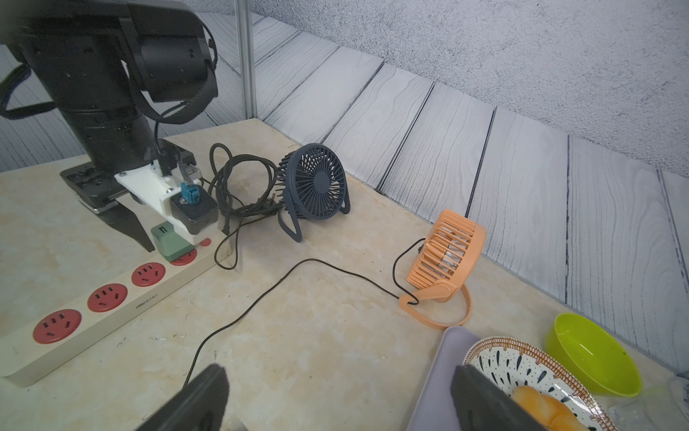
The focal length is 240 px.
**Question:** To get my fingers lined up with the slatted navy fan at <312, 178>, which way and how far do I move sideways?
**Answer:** 5.3 cm to the left.

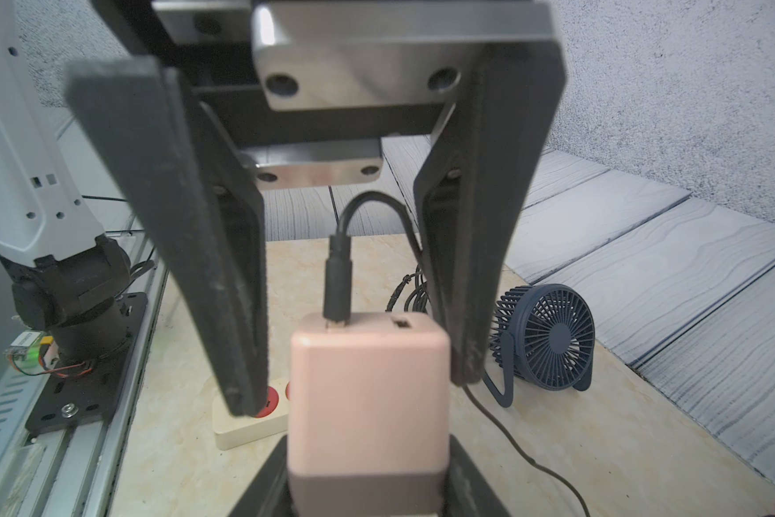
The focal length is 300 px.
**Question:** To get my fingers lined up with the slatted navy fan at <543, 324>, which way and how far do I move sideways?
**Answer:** 21.0 cm to the right.

